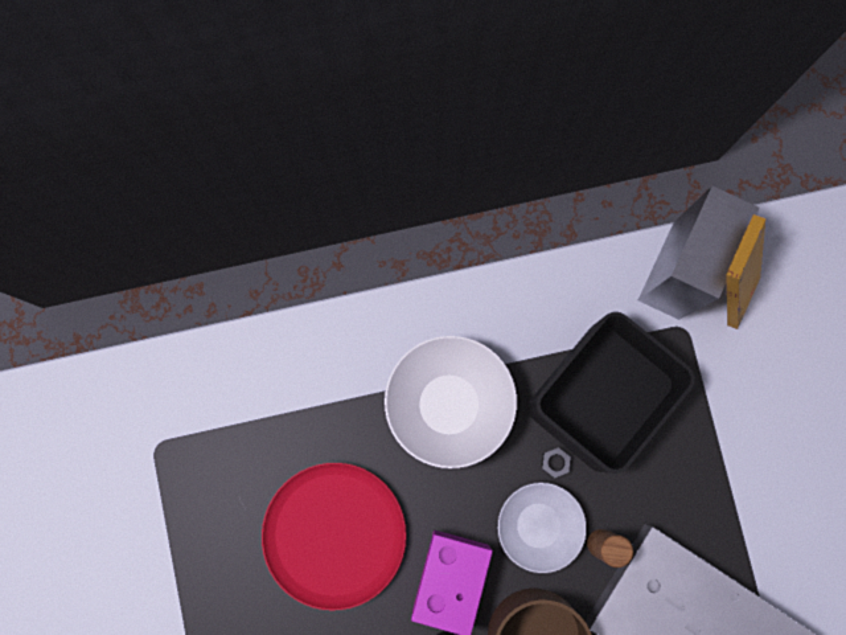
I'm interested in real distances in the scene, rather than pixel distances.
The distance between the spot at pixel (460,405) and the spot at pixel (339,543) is 18.0 centimeters.
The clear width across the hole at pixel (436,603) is 1.7 centimeters.
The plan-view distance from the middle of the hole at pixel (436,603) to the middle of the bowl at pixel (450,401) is 18.4 centimeters.
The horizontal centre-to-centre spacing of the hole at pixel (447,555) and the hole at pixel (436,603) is 4.4 centimeters.
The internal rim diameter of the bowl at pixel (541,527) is 8.1 centimeters.
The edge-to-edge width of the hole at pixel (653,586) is 1.3 centimeters.
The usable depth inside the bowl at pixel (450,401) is 5.8 centimeters.
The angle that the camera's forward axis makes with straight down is 8°.
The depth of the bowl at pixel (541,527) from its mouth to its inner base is 2.4 centimeters.
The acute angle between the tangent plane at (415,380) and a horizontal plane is 60°.
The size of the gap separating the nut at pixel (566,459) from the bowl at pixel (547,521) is 1.2 centimeters.
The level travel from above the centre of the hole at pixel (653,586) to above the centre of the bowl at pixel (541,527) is 11.7 centimeters.
